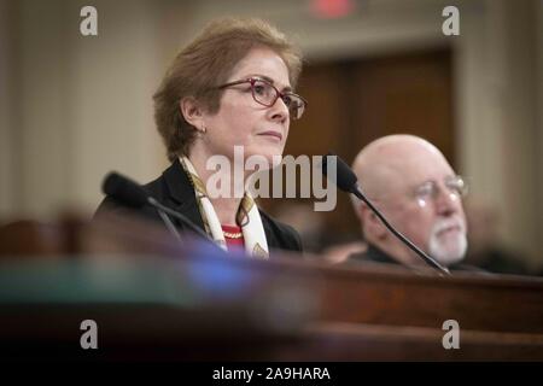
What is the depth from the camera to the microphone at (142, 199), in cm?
337.1
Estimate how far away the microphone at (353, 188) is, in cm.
360.1
